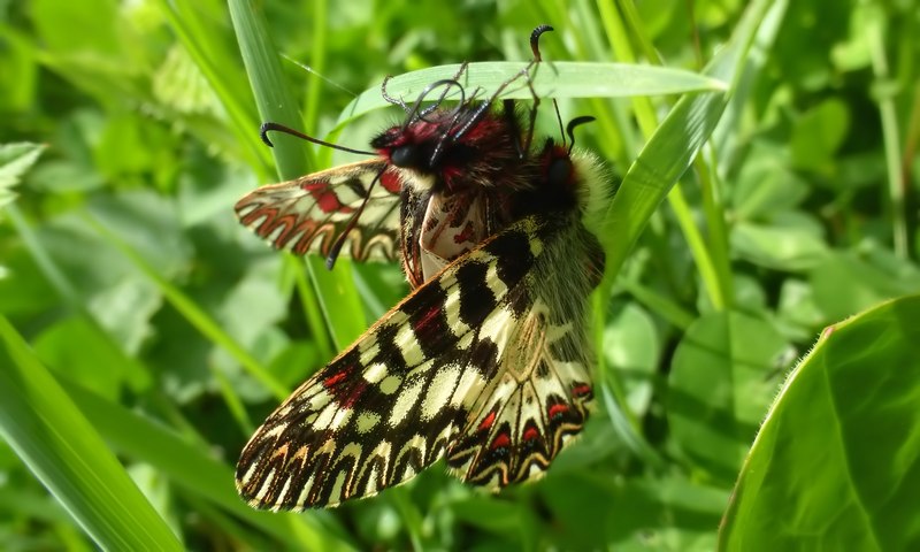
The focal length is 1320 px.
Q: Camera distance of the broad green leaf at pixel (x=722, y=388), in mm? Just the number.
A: 87
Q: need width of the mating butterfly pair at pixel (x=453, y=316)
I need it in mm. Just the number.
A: 22
